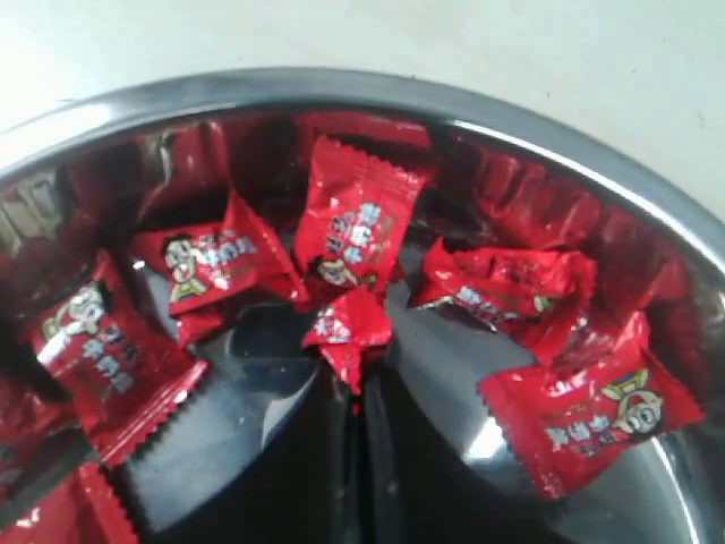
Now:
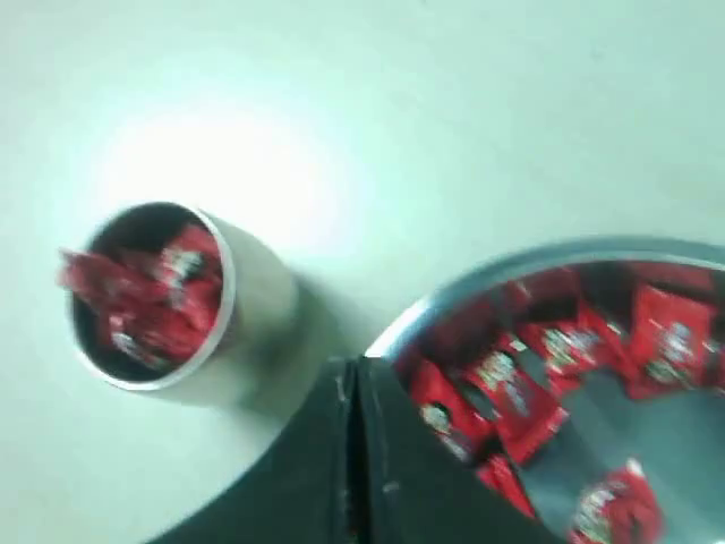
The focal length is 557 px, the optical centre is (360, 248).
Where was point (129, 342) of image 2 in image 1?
out of view
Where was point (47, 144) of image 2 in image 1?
out of view
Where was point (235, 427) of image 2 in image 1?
out of view
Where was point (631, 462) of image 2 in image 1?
hidden
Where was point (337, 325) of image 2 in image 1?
out of view
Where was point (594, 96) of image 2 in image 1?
out of view
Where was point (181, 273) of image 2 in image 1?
out of view
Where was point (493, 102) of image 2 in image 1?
out of view
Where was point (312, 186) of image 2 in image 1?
out of view
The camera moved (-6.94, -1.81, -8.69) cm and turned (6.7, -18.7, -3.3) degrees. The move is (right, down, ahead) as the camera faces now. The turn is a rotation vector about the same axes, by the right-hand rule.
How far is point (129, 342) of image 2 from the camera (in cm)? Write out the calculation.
In image 1: out of view, so can't triangulate
Depth ≈ 20.5 cm
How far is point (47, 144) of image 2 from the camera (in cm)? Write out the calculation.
In image 1: out of view, so can't triangulate
Depth ≈ 34.0 cm
